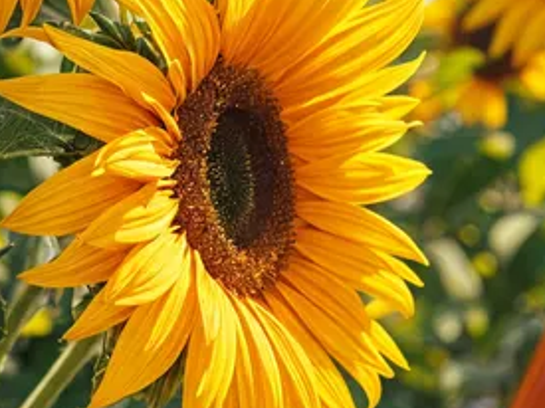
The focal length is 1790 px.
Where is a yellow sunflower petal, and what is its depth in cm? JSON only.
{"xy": [78, 103], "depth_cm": 61.7}
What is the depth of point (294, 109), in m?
0.727
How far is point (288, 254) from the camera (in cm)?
72.5
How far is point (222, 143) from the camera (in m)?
0.698
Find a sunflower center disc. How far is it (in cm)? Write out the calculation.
Location: (236, 179)
Edge pixels: (222, 62), (246, 294)
Size in pixels = sqrt((246 - 222)^2 + (294 - 62)^2) = 233 px
Real size: about 9.1 cm
Distance = focal length * real size / size in pixels = 1790 * 9.1 / 233 = 69.9 cm
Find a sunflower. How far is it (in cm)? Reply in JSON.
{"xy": [238, 177], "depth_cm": 70.4}
